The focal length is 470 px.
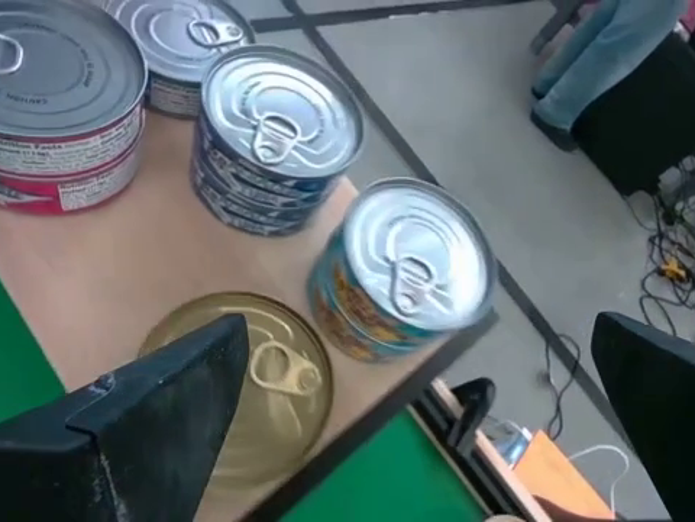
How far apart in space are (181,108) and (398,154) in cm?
157.2

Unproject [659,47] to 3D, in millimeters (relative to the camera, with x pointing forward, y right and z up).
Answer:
(1833, 1298, 891)

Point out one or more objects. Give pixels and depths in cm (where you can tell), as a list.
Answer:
- orange-and-blue label [356,308]: 22.7 cm
- gold-topped can [251,369]

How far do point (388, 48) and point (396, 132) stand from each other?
50.3 cm

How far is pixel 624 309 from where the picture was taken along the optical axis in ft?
6.04

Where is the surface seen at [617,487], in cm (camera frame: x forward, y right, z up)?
(141.0, 85.7, -72.0)

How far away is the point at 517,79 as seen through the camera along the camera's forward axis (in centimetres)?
237.6

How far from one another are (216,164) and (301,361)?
0.349 ft

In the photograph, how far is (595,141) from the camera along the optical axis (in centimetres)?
217.8

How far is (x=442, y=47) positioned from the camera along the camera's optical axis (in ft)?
7.39

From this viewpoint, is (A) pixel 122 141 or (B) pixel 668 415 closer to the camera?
(B) pixel 668 415

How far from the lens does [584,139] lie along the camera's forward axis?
87.50 inches

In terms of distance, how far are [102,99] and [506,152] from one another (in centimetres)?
204.6

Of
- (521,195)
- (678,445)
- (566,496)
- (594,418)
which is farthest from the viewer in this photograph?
(521,195)

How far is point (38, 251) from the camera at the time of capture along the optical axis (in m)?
0.23

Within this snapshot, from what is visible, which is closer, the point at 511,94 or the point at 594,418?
the point at 594,418

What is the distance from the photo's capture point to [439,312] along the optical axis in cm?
22.5

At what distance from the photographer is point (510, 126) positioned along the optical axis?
7.057ft
